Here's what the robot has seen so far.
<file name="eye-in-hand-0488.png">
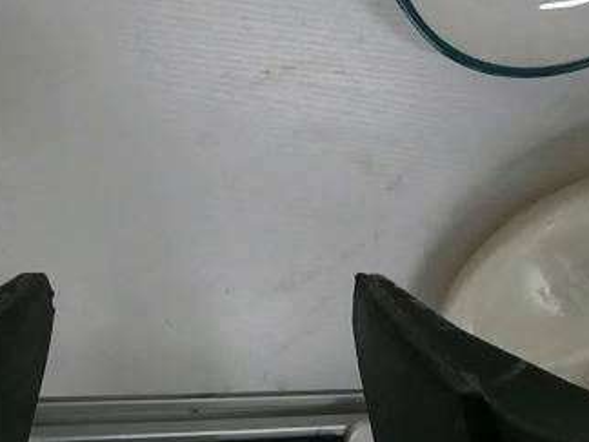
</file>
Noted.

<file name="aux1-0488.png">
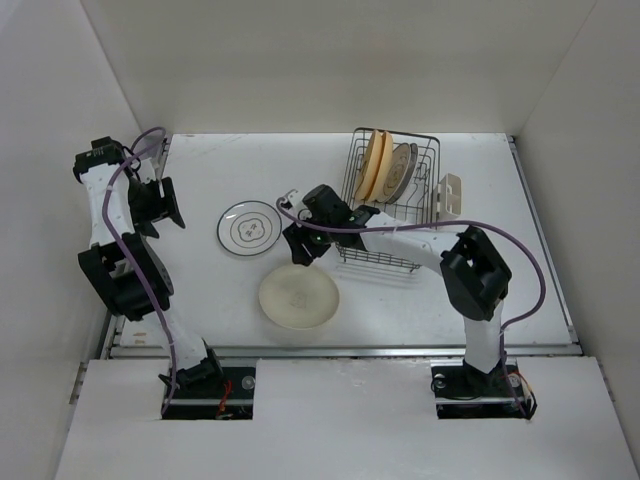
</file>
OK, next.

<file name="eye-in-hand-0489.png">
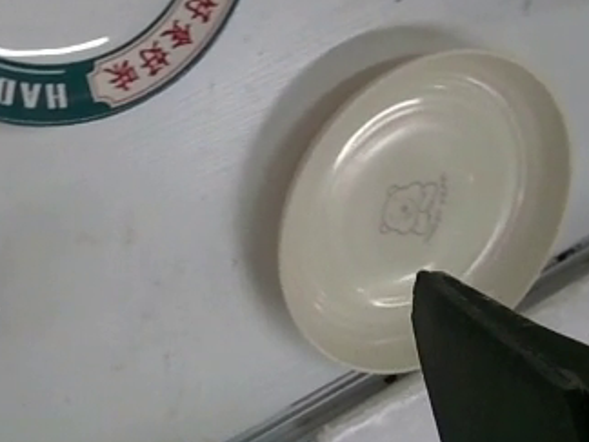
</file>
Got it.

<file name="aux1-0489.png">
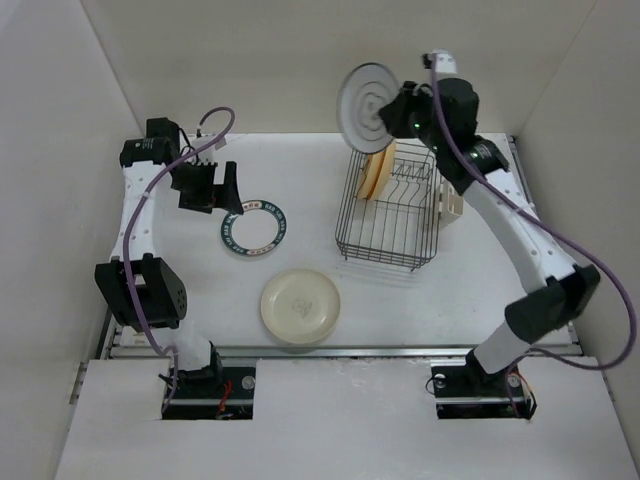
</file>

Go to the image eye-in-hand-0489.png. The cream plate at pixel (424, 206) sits 43.9 centimetres from the camera.
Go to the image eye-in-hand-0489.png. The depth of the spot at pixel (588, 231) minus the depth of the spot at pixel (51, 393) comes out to 14.9 centimetres.
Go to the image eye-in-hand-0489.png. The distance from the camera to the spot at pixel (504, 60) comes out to 40.1 centimetres.
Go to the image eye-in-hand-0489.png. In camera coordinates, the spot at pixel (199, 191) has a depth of 36.5 centimetres.
